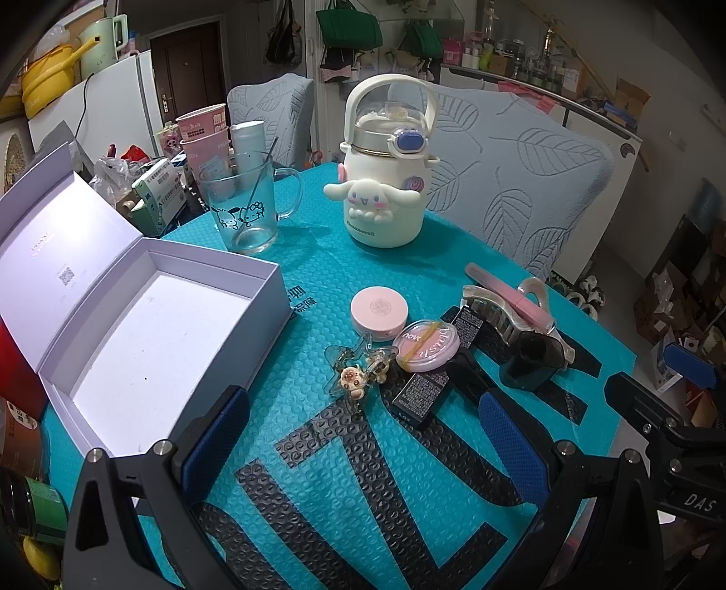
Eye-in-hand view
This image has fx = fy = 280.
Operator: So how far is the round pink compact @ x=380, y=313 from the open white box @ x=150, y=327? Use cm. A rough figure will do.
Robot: 25 cm
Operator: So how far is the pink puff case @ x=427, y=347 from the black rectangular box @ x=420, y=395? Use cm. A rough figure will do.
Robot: 4 cm
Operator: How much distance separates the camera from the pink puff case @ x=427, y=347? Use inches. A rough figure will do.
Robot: 8 in
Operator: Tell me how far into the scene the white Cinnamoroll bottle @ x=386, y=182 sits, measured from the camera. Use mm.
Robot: 249 mm
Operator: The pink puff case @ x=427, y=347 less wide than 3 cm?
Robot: No
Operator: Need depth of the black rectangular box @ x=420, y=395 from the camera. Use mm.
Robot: 190 mm
